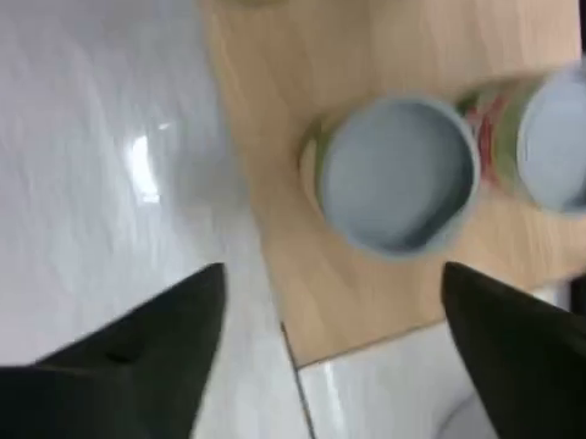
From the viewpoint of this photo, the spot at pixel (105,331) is 6.9 cm away.
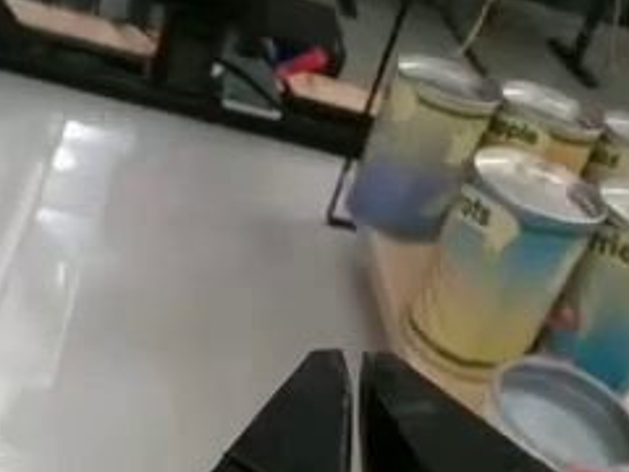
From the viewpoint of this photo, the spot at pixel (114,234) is 53.2 cm away.
